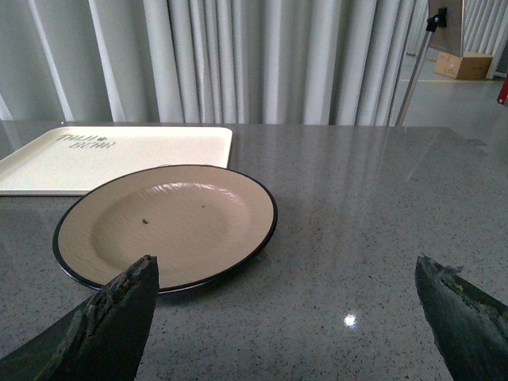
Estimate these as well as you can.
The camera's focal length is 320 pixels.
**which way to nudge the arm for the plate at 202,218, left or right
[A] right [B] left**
[B]

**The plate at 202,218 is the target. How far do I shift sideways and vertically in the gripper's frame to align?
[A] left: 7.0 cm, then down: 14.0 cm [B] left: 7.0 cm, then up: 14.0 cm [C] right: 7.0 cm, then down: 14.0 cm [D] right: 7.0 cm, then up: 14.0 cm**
[A]

